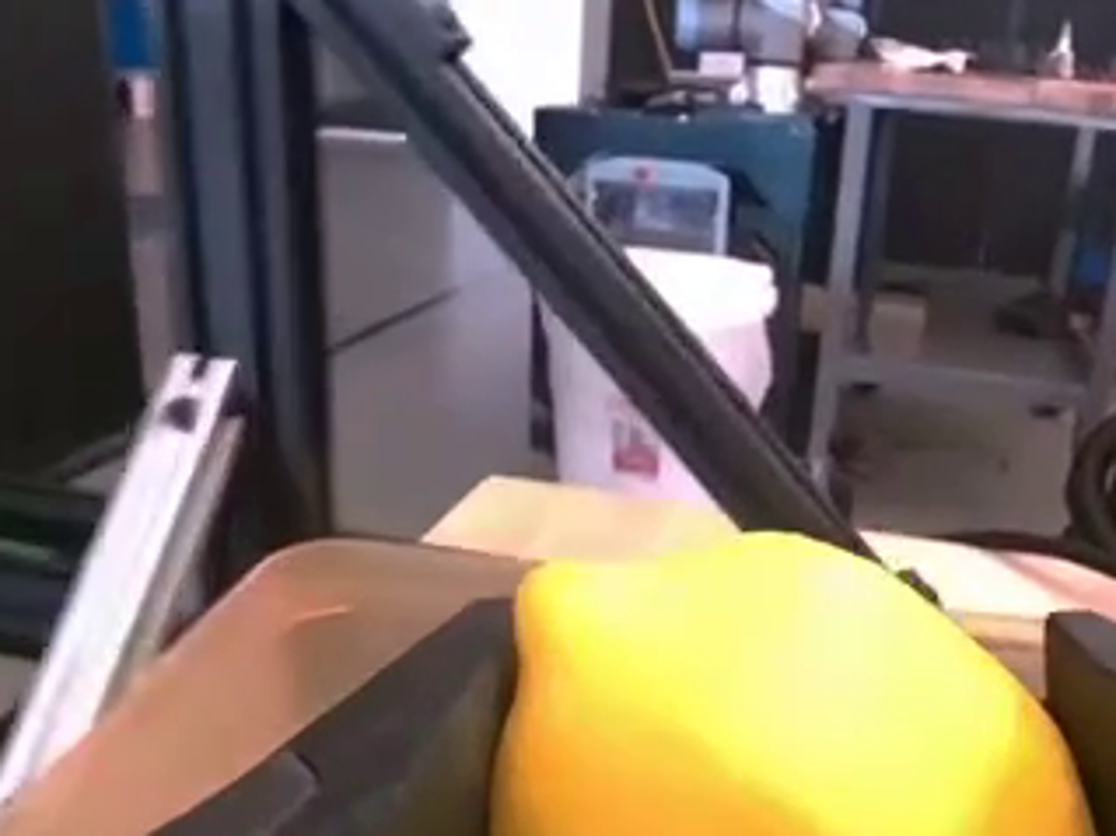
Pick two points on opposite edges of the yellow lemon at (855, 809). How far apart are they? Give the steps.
Actual size ≈ 4.8 cm
Edge pixels: (495, 809), (1086, 809)
Size in the image = 1086 - 495 = 591 px
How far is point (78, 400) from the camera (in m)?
2.56
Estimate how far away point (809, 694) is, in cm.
8.7
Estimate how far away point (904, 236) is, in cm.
254.8
